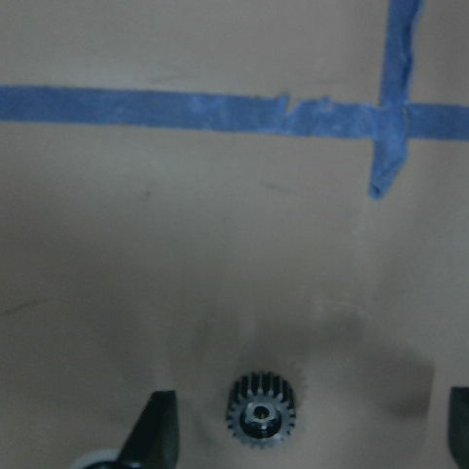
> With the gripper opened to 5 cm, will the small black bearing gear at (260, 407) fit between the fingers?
Yes.
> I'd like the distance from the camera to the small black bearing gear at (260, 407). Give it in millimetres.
144
